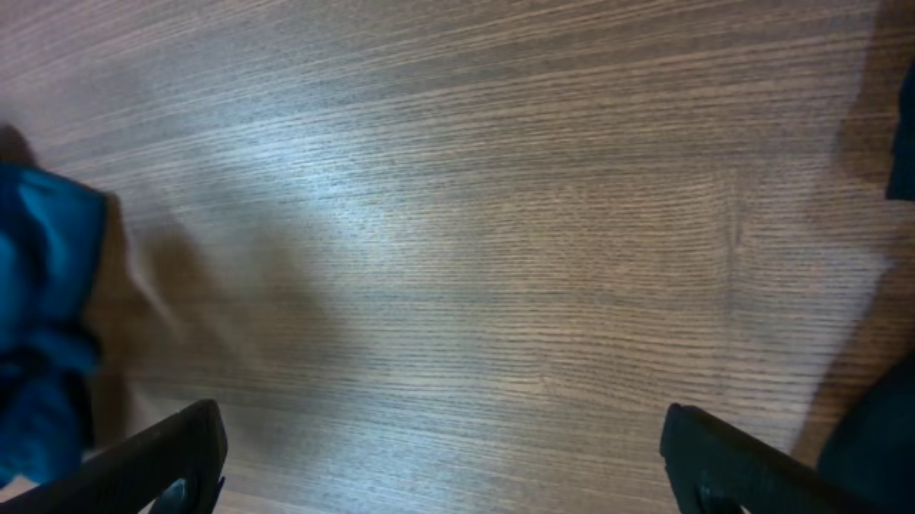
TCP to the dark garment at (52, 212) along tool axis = 20.3 centimetres
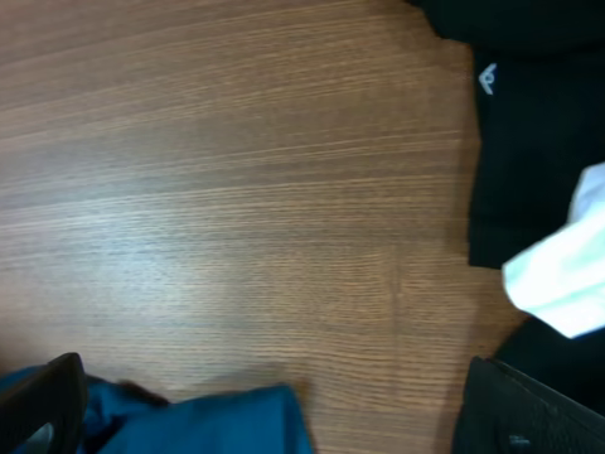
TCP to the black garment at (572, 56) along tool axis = 15.8 centimetres
